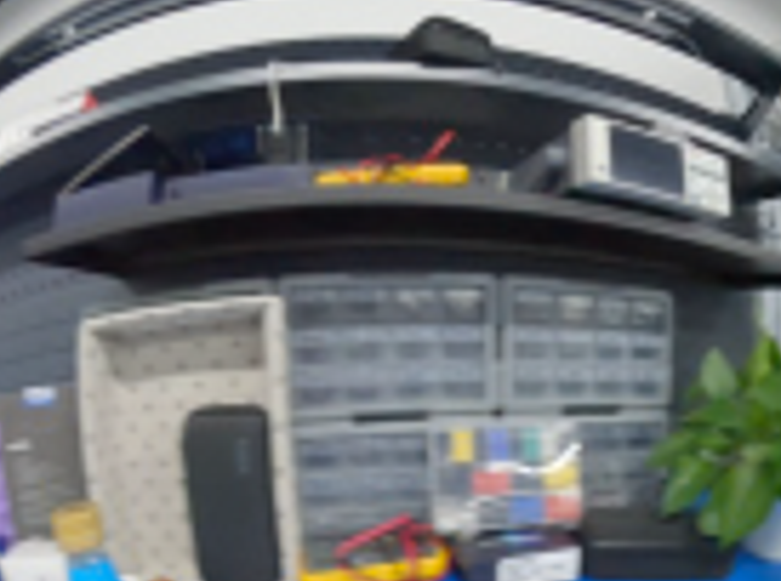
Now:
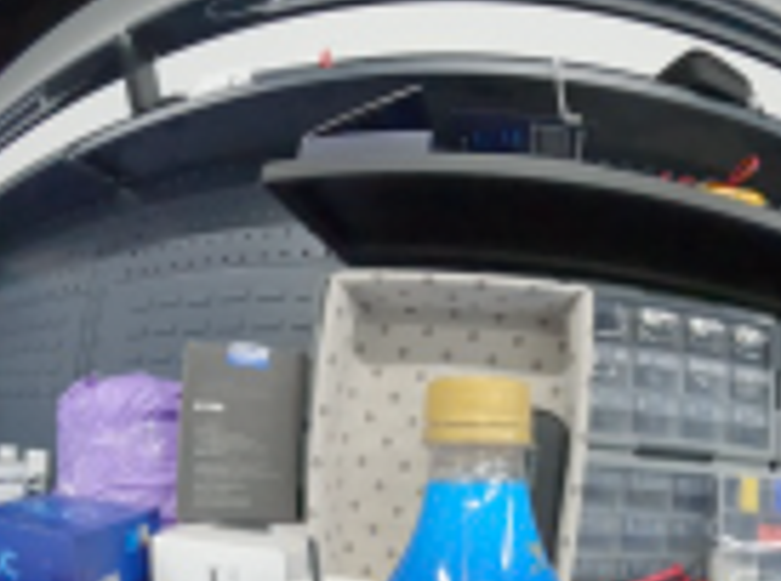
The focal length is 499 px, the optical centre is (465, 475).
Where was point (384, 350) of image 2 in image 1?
[135, 370]
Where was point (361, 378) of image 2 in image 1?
[122, 397]
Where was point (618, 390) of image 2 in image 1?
[329, 368]
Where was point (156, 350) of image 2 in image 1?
out of view
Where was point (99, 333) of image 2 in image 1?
out of view
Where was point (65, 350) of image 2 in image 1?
out of view
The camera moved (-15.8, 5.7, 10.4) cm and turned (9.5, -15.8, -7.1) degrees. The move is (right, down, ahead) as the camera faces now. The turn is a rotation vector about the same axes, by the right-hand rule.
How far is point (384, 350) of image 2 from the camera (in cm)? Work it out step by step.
Match in image 1: (135, 370)
Lens distortion: too large to triangulate
Estimated depth ≈ 52.8 cm
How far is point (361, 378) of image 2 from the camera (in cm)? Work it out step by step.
Match in image 1: (122, 397)
Lens distortion: too large to triangulate
Estimated depth ≈ 53.2 cm
